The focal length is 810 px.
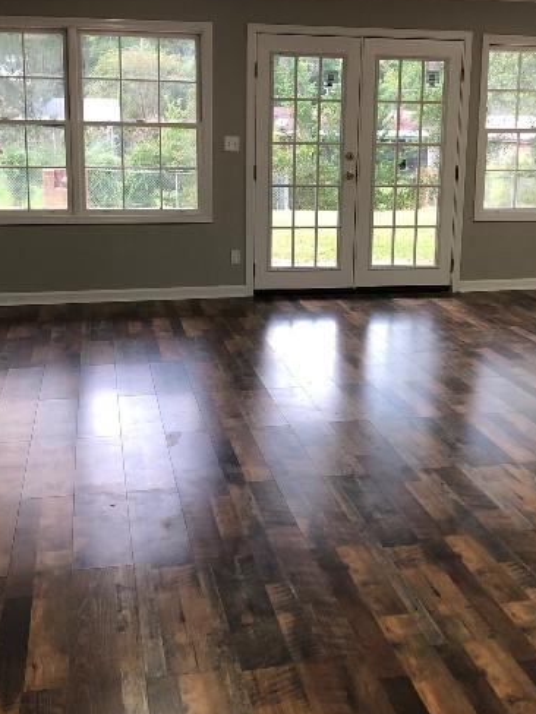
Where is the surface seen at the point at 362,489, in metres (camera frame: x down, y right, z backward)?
(0.52, 0.37, -3.25)

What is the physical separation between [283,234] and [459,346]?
2030 mm

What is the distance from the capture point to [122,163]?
6338 mm

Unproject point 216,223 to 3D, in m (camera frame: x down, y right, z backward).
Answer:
(-1.10, -0.43, -6.54)

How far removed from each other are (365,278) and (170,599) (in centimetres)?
476

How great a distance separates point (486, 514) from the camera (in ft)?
10.00

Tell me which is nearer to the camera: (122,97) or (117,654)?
(117,654)

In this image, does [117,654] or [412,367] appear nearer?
[117,654]

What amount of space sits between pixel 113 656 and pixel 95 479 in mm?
1118

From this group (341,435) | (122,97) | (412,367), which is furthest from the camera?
(122,97)

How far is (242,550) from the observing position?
280 centimetres

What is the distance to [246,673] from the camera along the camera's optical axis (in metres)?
2.20

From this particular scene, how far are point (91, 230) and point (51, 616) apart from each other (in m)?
4.36

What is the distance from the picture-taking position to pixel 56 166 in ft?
20.4

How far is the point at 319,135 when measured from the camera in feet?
21.4

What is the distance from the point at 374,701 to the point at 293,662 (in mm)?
248

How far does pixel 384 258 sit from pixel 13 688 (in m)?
5.34

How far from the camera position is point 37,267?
6349 millimetres

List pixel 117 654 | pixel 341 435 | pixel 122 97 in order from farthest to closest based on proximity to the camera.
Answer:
pixel 122 97 → pixel 341 435 → pixel 117 654

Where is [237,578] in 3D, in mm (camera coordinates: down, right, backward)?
(698, -95, -2638)

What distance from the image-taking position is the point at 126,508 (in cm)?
307

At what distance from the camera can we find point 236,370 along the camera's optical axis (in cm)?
473

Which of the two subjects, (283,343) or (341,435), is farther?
(283,343)
